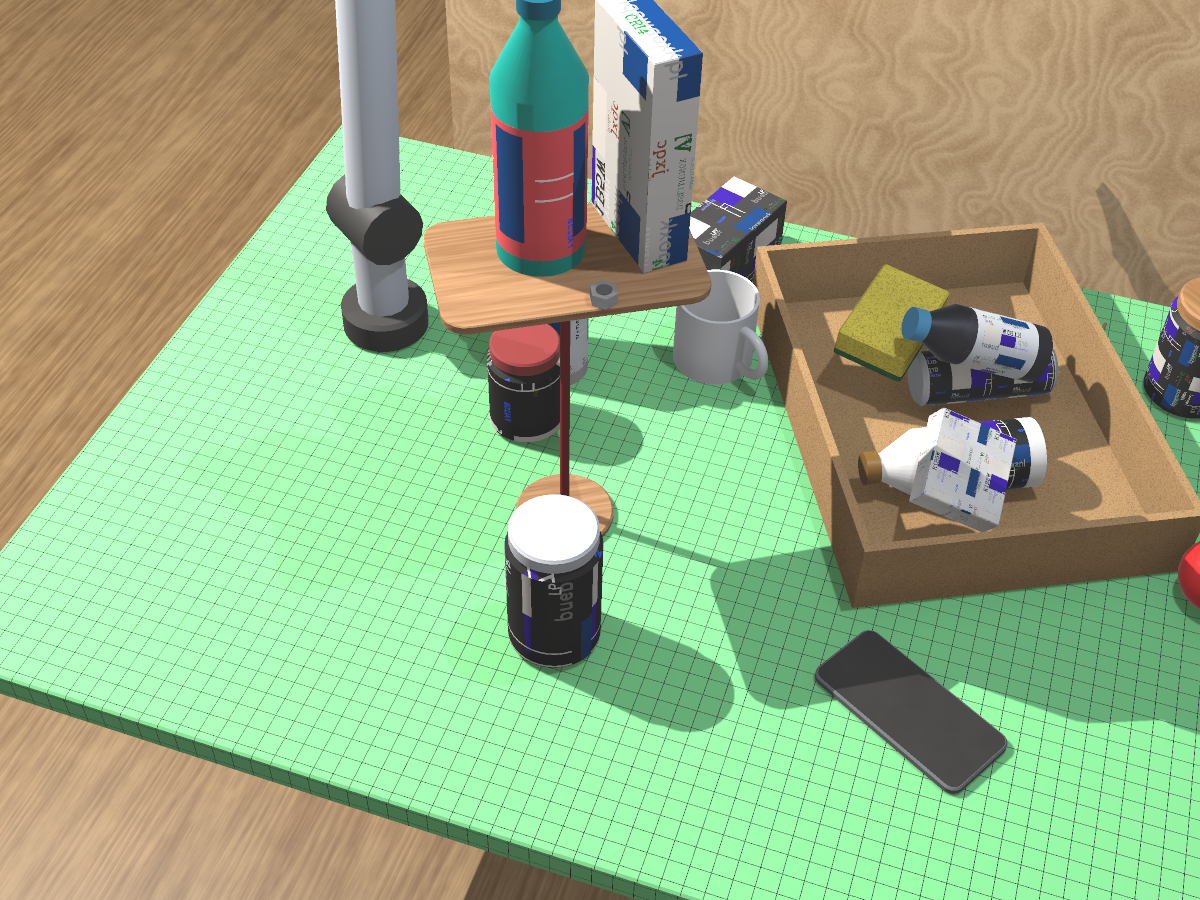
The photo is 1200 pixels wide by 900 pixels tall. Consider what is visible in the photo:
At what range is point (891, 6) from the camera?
182.3 cm

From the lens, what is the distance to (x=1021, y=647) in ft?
4.212

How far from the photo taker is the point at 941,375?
144.0cm

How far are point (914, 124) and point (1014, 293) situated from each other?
0.412 meters

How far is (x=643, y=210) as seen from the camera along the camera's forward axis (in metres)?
1.113

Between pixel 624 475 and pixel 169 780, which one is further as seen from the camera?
pixel 169 780

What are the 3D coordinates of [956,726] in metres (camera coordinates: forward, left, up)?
(1.219, -0.285, -0.221)

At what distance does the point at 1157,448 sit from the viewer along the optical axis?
53.18 inches

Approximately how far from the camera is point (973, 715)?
1.226 m

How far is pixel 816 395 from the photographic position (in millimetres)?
1381

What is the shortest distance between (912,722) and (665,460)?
348 millimetres

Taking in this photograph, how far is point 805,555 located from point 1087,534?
23.9 cm

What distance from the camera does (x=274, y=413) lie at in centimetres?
145.8

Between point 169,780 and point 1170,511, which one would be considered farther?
point 169,780

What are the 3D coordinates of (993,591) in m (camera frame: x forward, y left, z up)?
(1.324, -0.341, -0.123)

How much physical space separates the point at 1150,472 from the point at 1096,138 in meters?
0.639

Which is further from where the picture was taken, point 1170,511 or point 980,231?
point 980,231
